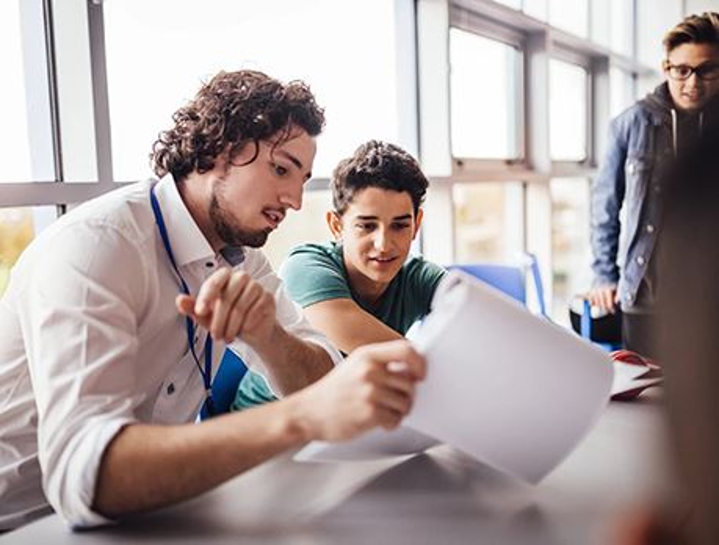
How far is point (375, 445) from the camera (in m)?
1.060
